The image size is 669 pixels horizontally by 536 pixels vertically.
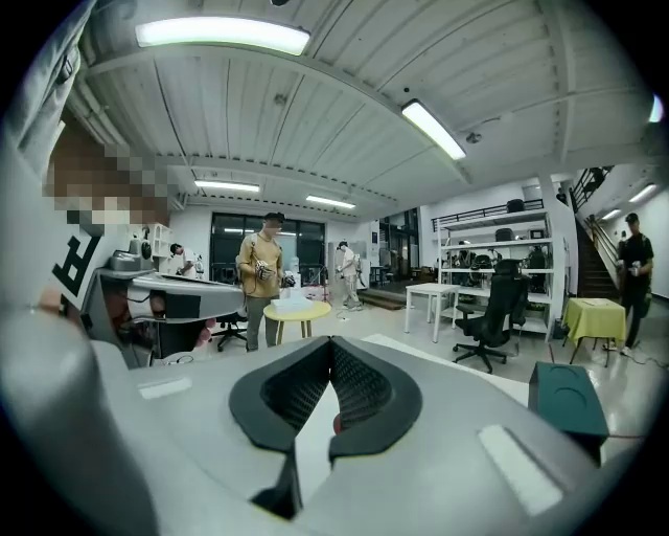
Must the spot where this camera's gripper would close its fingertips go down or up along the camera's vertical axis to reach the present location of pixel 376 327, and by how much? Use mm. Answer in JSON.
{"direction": "down", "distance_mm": 1125}

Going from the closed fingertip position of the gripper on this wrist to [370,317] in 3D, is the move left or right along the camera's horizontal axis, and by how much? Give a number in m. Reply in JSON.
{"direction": "right", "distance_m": 0.779}

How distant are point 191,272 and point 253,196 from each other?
2.392 m

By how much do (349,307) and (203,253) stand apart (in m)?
4.178

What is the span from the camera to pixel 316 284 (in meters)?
5.013

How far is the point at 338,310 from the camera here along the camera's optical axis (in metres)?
3.671

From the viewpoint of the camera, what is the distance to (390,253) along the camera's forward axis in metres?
6.039

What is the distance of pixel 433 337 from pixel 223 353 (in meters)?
2.898

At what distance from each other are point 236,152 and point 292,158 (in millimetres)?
927

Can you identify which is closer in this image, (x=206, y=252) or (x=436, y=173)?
(x=436, y=173)

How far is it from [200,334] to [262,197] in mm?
4481

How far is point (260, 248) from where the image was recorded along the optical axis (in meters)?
1.519

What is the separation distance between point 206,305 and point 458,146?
2.479 m

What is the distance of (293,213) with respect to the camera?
4.604m

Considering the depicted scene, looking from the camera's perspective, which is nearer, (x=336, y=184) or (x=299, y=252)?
(x=336, y=184)

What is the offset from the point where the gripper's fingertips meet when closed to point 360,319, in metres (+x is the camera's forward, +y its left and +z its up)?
(2.938, -0.543, -1.134)

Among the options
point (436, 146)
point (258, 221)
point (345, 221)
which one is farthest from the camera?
point (345, 221)

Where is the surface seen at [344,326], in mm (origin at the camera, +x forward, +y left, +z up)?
(2768, -200, -1197)

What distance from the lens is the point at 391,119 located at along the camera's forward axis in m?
1.493

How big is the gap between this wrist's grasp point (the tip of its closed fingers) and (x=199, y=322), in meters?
0.138

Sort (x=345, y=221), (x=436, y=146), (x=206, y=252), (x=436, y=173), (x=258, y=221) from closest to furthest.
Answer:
(x=436, y=146), (x=436, y=173), (x=206, y=252), (x=258, y=221), (x=345, y=221)

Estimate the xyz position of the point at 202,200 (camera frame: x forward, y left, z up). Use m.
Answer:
(3.376, 3.542, 1.632)

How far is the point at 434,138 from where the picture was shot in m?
1.338

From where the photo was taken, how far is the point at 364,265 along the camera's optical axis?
5.396 meters

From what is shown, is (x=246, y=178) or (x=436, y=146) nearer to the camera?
(x=436, y=146)

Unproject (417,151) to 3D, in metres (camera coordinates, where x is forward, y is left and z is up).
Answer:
(2.008, -1.318, 1.719)

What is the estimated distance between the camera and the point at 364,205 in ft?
14.917
